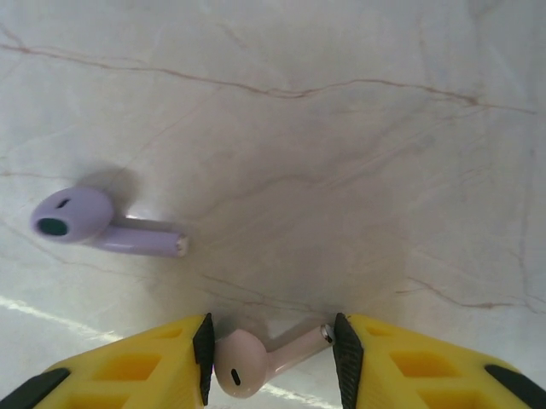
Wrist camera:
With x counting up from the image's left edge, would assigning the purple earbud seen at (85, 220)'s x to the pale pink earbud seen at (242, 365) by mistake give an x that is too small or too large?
too small

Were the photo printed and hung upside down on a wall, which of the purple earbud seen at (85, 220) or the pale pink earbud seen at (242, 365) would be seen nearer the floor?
the purple earbud

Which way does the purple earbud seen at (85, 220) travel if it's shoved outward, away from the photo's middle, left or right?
left

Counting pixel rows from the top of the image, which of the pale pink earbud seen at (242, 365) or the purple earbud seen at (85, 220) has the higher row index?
the pale pink earbud

